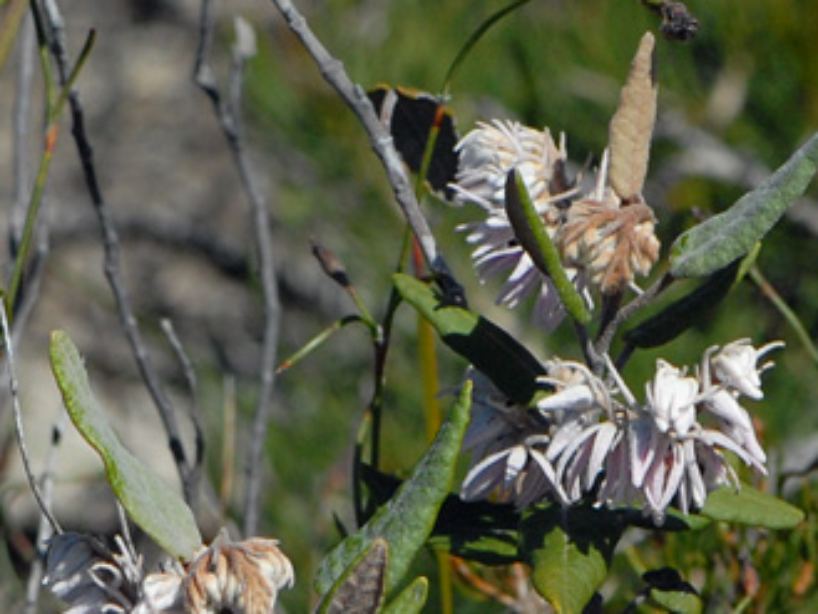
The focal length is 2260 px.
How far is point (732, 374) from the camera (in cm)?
48.7
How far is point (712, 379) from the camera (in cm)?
49.9
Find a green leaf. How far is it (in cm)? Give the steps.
Pixel: (123, 463)
Edges: (50, 344), (190, 558)
Span in pixels = sqrt((190 - 50)^2 + (558 - 344)^2) = 256 px
True span ≈ 5.2 cm
Depth = focal length * true span / span in pixels = 2260 * 5.2 / 256 = 45.9 cm
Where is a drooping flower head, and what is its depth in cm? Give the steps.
Pixel: (491, 197)
Edges: (503, 123), (543, 326)
Span in pixels = sqrt((543 - 503)^2 + (326 - 123)^2) = 207 px
True span ≈ 4.8 cm
Depth = focal length * true span / span in pixels = 2260 * 4.8 / 207 = 52.4 cm
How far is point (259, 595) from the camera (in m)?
0.451
